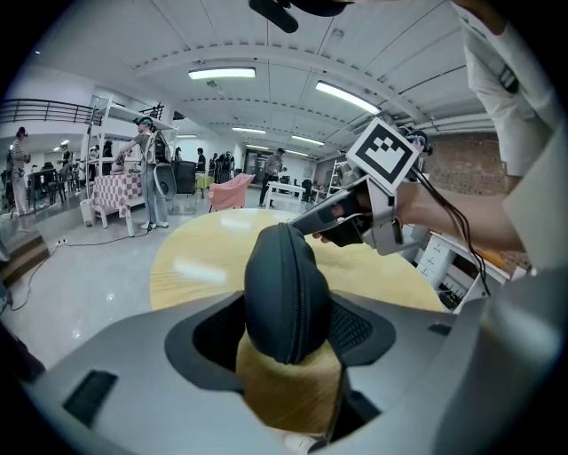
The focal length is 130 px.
What depth does the camera see the spot at pixel x=284, y=157 at in metres? Tell me briefly. I'd say 5.16 m.
Tell me how far into the scene the spot at pixel x=199, y=120 sits, measured from the camera. I need it in metres. Tell me briefly. Around 3.62 m.
How far is the spot at pixel x=247, y=168 to the spot at pixel x=193, y=241 in metres? Tell me briefly. About 5.89 m apart.
